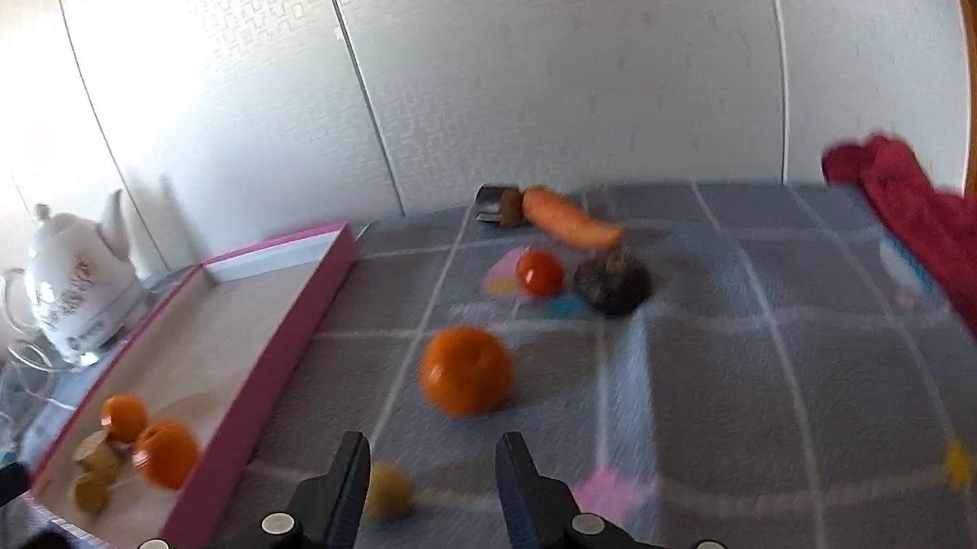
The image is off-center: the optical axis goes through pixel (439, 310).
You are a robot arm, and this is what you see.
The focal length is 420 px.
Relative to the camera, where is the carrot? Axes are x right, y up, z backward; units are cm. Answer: (8.3, 8.7, -29.1)
